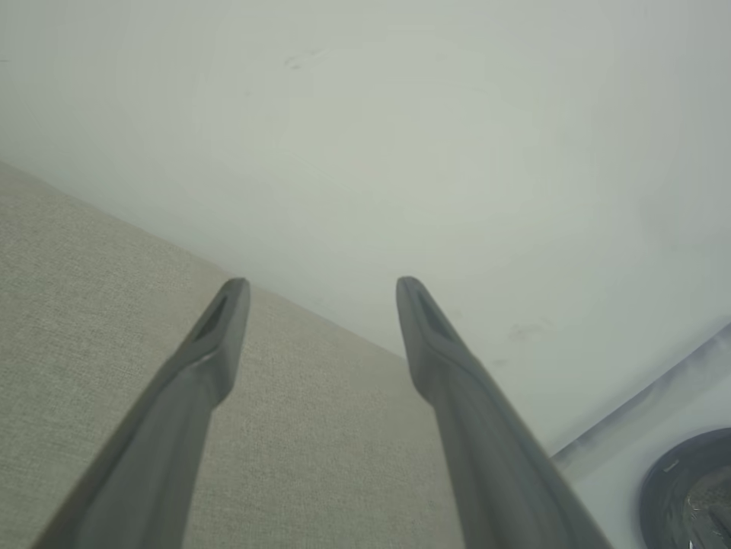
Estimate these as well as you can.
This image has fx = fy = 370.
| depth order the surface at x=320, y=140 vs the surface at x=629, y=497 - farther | the surface at x=629, y=497 |
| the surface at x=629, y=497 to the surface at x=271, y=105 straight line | 139 centimeters |
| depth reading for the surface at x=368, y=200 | 62 centimeters |
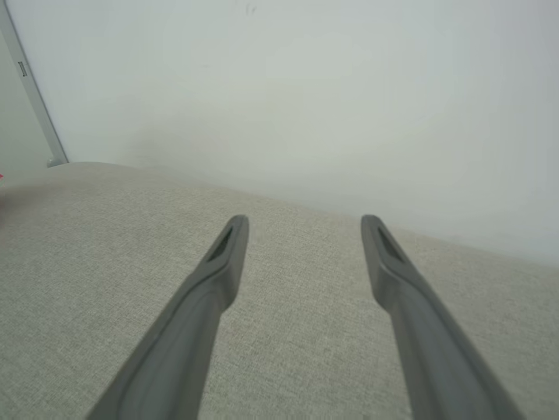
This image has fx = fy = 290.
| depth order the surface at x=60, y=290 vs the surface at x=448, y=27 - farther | the surface at x=448, y=27 |
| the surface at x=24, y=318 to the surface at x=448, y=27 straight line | 56 centimeters |
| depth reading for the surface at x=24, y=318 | 25 centimeters |
